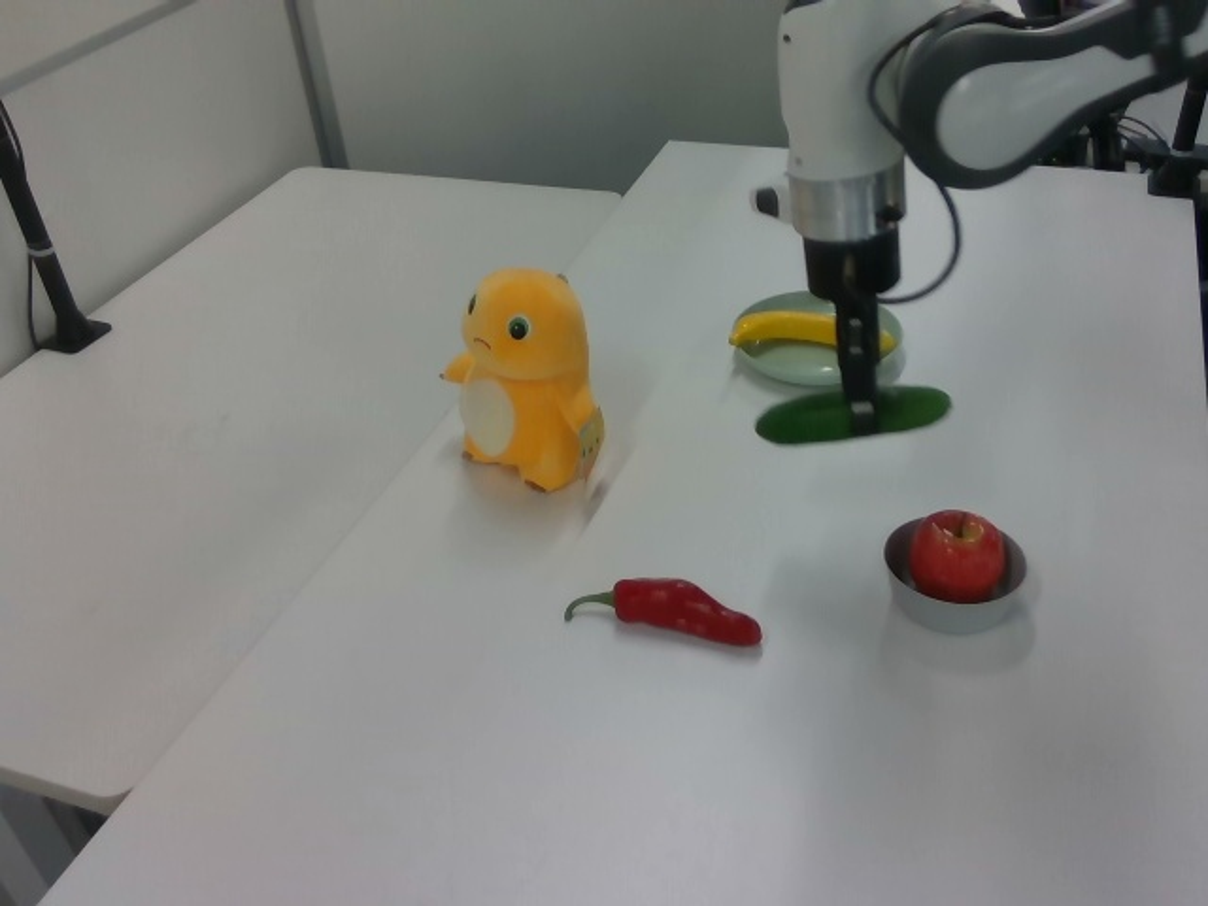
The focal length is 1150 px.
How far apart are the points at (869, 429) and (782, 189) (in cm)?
21.8
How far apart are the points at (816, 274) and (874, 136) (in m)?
0.120
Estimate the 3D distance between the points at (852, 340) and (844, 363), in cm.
1.9
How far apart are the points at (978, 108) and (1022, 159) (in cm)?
5.2
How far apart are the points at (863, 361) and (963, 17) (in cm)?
25.8
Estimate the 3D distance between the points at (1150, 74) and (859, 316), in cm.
27.0
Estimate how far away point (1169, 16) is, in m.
0.711
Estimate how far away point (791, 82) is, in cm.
83.7
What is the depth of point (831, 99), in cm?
82.5
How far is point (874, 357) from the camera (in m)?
0.944
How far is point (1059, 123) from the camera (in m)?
0.742
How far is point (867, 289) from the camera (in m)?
0.906
